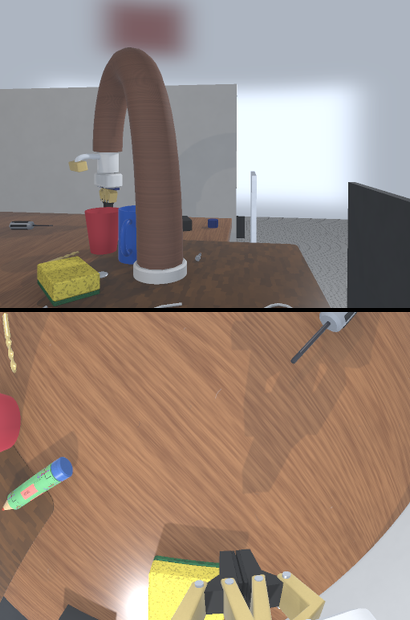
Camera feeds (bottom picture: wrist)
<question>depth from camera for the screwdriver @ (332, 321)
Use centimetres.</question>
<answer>12.1</answer>
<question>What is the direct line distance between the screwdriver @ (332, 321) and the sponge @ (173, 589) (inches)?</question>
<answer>9.4</answer>
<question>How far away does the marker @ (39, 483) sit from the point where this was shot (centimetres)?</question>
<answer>13.8</answer>
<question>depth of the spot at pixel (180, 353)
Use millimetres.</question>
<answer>141</answer>
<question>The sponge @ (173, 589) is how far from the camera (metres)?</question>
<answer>0.148</answer>
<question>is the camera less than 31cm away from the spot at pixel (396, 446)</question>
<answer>yep</answer>
